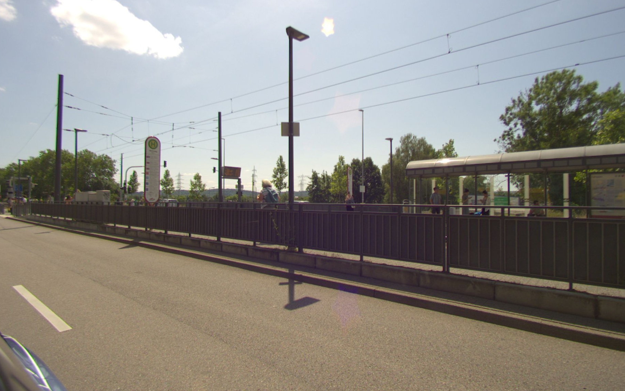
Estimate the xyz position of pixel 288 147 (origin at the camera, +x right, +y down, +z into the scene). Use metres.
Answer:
(-0.51, -0.98, 7.13)

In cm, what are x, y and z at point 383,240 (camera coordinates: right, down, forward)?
(115, 71, 557)

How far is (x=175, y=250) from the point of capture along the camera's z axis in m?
9.14

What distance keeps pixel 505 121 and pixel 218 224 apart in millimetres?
46671

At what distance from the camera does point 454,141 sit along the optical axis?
35.6 metres

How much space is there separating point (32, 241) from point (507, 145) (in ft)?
154

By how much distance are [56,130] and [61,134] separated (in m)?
0.36

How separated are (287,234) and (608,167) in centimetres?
1375

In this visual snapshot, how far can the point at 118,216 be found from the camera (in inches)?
512

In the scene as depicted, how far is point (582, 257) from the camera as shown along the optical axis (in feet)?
12.9

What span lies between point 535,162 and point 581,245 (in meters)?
11.3

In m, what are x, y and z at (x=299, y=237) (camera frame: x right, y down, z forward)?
(-0.25, 0.80, 6.75)

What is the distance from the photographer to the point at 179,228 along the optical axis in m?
9.89

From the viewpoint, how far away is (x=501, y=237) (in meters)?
4.44

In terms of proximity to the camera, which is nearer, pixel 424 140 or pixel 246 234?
pixel 246 234

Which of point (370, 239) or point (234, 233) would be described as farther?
point (234, 233)

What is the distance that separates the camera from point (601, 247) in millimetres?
3799

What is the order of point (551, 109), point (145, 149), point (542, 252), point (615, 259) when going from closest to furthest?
point (615, 259), point (542, 252), point (145, 149), point (551, 109)

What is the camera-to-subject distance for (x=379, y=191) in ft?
232

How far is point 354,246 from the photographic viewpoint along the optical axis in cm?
590

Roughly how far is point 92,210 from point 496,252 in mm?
15971

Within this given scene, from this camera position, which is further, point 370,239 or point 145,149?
point 145,149

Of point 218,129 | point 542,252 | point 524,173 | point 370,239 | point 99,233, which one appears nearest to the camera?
point 542,252
